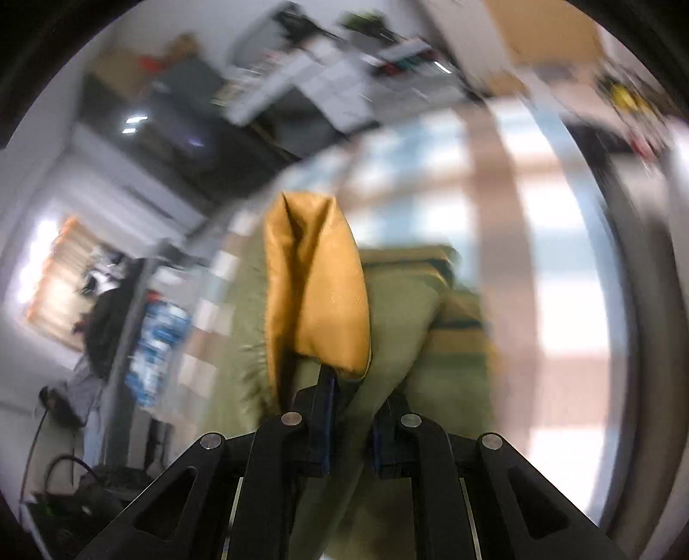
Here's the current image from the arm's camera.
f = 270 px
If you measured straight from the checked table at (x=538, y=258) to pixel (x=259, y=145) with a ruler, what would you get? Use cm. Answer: About 201.7 centimeters.
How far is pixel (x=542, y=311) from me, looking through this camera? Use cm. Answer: About 19.0 centimeters.
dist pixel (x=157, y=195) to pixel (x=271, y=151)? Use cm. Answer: About 159.8 centimeters.
